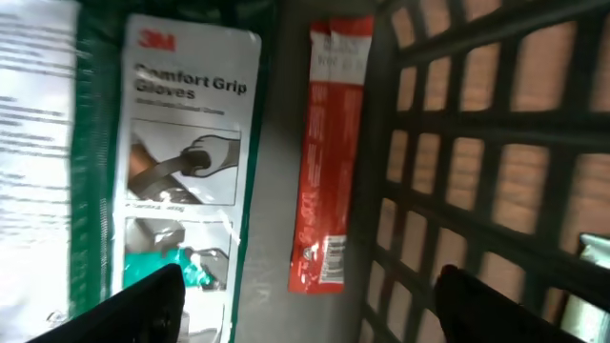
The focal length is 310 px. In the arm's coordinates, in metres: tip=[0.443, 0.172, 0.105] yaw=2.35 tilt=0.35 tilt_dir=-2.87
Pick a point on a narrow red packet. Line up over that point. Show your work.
Narrow red packet: at (328, 151)
Where the gripper would land: (279, 211)
Offset right in the image ≈ 0.027 m
Offset up in the image ≈ 0.033 m
Image right, in the arm's axes = (cos(yaw), sin(yaw)) = (cos(2.35), sin(2.35)) = (-0.703, 0.711)
Image up, in the arm's axes = (-sin(yaw), cos(yaw)) = (-0.711, -0.703)
Move = offset right * image right + offset up * image up = 0.027 * (-0.703, 0.711) + 0.033 * (-0.711, -0.703) = (-0.042, -0.004) m
Goal = tip + move = (0.443, 0.172) + (-0.042, -0.004) = (0.401, 0.168) m
Length of the move = sqrt((-0.042)^2 + (-0.004)^2) = 0.042 m
Already lined up (within 0.02 m)? 0.042 >= 0.02, so no
